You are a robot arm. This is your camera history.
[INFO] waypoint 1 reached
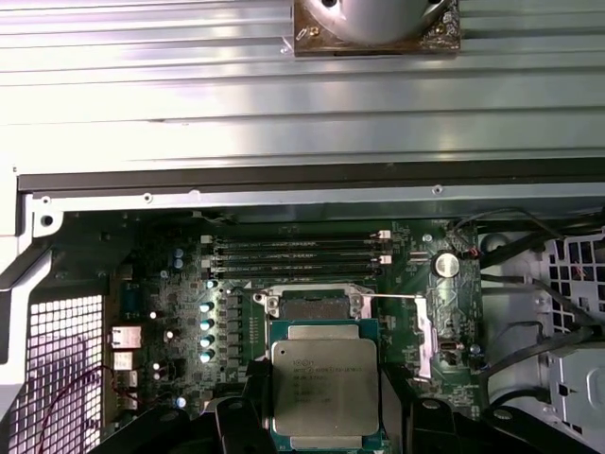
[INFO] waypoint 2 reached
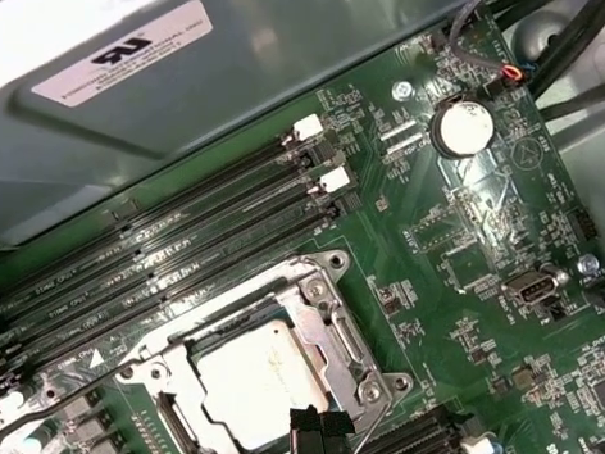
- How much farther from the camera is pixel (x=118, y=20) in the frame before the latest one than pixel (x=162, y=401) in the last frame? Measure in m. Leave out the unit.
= 0.17
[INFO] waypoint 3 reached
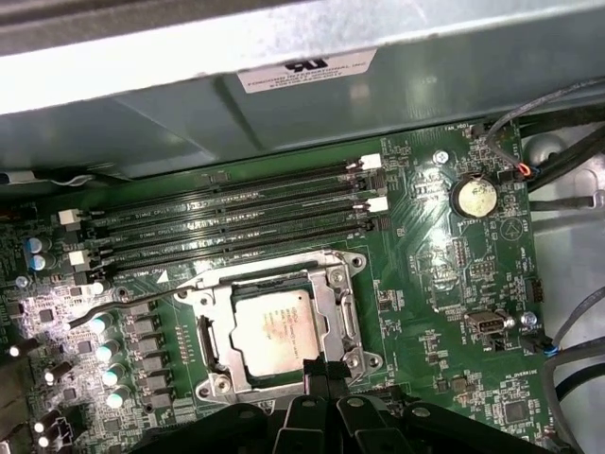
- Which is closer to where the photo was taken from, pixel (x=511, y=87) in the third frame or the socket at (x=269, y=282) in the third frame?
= pixel (x=511, y=87) in the third frame
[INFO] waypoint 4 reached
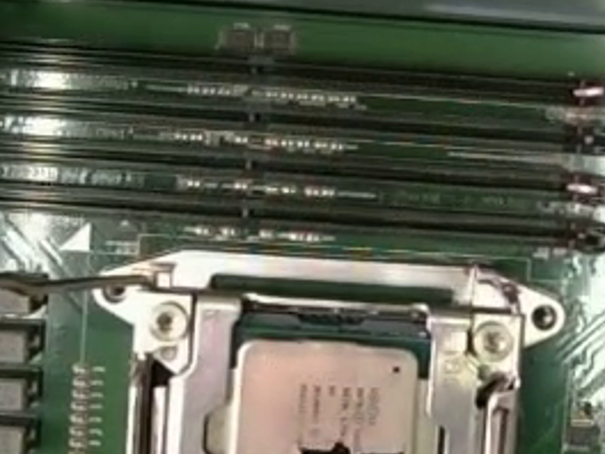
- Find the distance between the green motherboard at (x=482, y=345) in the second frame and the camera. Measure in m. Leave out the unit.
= 0.20
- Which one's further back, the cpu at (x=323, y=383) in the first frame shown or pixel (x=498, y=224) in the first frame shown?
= pixel (x=498, y=224) in the first frame shown
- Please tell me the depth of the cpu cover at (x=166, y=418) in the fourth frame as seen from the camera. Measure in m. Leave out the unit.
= 0.20
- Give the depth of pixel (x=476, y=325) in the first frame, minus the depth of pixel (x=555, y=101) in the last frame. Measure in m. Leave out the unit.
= 0.12
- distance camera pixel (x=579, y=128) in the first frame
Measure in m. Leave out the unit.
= 0.34
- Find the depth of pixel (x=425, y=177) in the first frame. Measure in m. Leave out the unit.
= 0.18
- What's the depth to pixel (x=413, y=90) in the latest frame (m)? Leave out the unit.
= 0.20
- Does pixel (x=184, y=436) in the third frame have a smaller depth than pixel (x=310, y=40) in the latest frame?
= yes
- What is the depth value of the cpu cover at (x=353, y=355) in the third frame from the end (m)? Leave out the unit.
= 0.19
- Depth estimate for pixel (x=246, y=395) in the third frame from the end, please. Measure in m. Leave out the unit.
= 0.19
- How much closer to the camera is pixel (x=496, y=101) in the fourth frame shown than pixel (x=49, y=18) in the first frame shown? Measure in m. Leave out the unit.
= 0.17
